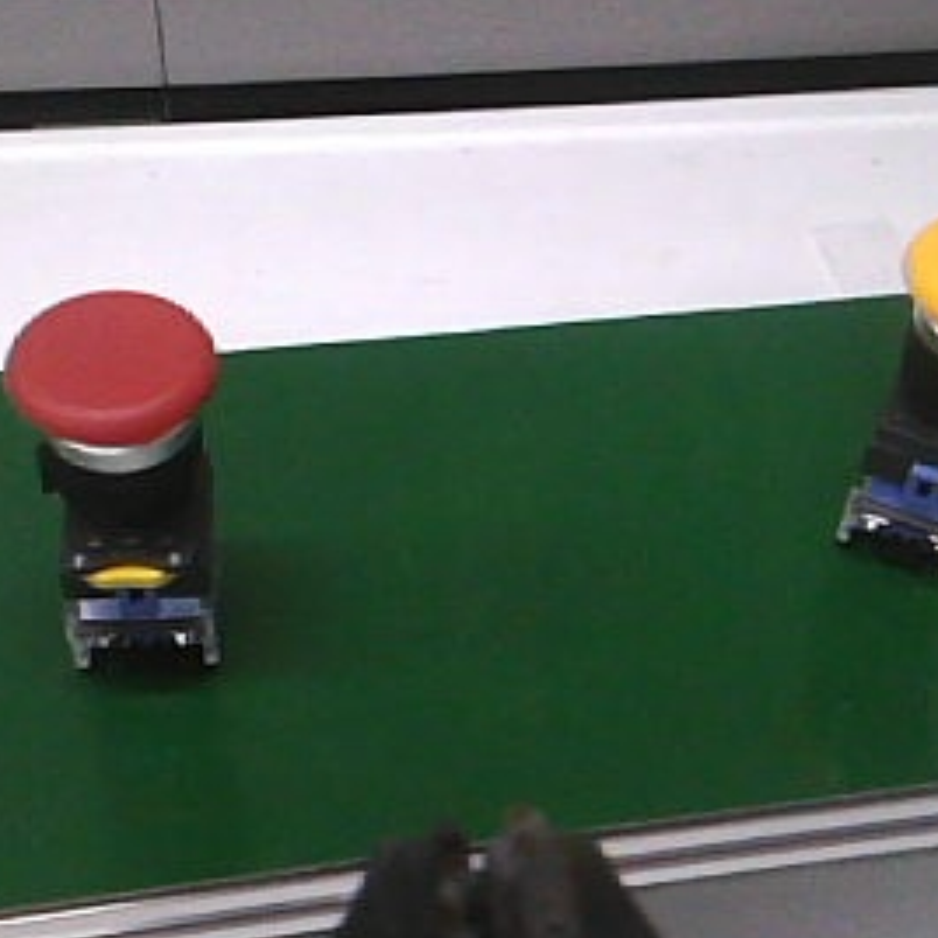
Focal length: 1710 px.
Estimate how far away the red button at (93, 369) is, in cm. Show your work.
Real size ≈ 3.6 cm
Edges: (8, 369), (215, 369)
Size in pixels = 215 − 8 = 207 px
Depth = focal length × real size / size in pixels = 1710 × 3.6 / 207 = 29.7 cm
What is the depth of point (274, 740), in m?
0.342
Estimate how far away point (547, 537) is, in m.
0.383
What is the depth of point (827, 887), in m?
0.405
